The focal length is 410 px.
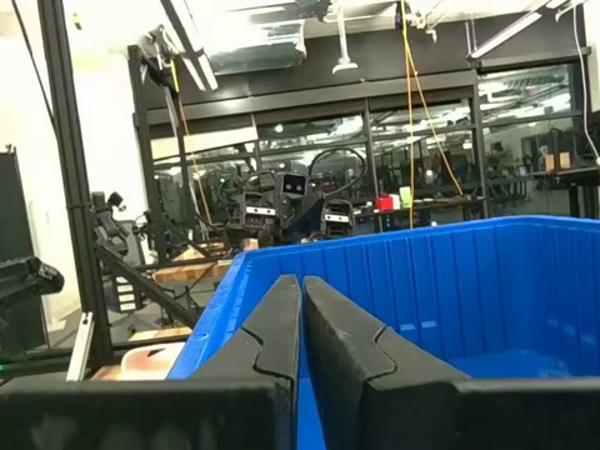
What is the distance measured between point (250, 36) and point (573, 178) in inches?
149.62

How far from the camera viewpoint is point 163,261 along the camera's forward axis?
78.39 inches

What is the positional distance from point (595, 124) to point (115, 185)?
15.986 feet

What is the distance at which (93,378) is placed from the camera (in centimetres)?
70.7

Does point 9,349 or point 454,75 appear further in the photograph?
point 454,75

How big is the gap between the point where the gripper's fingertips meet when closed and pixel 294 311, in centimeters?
2.7

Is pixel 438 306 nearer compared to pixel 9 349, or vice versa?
pixel 438 306

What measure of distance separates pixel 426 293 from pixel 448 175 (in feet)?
16.889

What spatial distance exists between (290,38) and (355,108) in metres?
1.292

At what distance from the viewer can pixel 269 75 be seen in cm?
547.0

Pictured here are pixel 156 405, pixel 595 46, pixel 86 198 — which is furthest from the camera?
pixel 595 46

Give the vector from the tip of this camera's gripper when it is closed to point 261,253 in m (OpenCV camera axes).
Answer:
(-0.054, 0.020, 0.436)

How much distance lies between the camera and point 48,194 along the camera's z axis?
325.3cm

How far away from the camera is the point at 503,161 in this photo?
206.87 inches

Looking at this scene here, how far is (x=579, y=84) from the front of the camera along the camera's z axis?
16.404ft

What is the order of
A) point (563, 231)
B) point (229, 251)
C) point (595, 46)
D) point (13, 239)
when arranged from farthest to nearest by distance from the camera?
point (595, 46), point (13, 239), point (229, 251), point (563, 231)

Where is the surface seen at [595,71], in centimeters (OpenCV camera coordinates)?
(328.6, -170.8, 472.8)

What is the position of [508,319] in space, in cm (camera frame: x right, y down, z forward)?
(29.1, 13.2, 59.2)

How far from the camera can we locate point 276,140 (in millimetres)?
5554

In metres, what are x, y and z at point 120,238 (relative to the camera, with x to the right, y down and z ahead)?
(-0.837, 0.061, 1.839)

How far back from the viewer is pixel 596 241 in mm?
464

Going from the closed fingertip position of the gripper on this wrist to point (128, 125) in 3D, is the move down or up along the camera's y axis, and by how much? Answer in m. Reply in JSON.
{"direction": "up", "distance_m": 1.028}

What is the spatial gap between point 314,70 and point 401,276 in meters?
5.307

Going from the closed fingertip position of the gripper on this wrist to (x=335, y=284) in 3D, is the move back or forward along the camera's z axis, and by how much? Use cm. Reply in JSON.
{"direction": "forward", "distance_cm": 45.3}

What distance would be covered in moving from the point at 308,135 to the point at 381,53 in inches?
55.96

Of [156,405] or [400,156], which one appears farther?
[400,156]

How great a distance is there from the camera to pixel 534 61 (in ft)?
16.701
